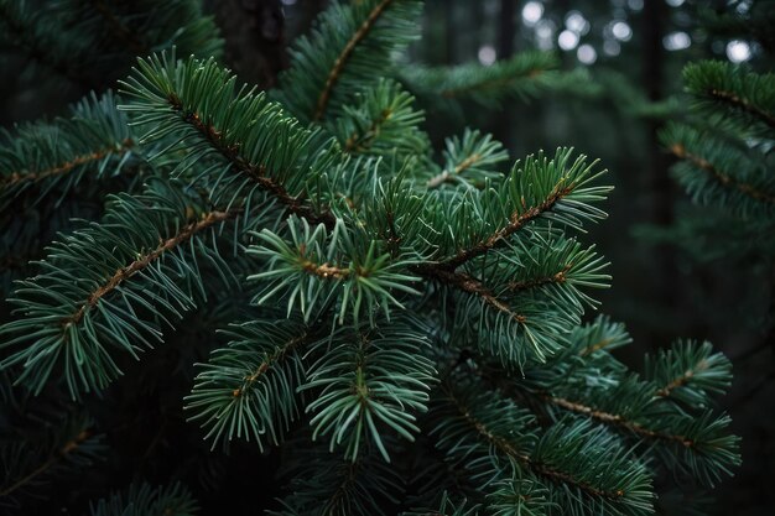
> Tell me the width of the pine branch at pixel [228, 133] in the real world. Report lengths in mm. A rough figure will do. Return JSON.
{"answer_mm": 51}
